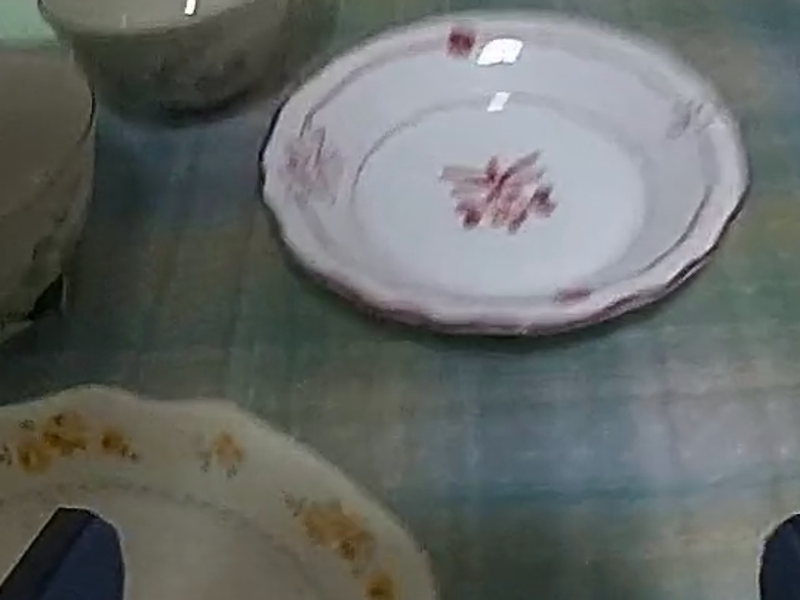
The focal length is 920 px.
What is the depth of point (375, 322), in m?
0.313
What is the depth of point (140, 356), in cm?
30.6
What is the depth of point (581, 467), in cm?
27.0
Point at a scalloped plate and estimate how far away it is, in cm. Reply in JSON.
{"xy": [465, 174], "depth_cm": 35.5}
